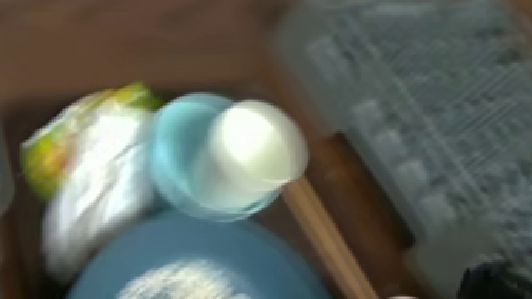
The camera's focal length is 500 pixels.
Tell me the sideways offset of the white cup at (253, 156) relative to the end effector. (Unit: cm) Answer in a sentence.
Lining my fingers up with the white cup at (253, 156) takes a sideways move of 1.9 centimetres right.
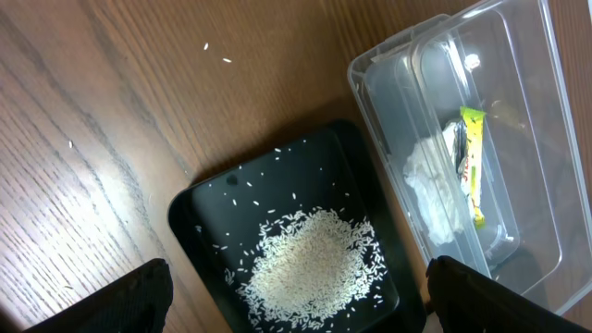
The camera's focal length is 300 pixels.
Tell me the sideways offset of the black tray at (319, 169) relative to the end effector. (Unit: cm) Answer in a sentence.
Lining my fingers up with the black tray at (319, 169) takes a sideways move of 2.3 centimetres right.
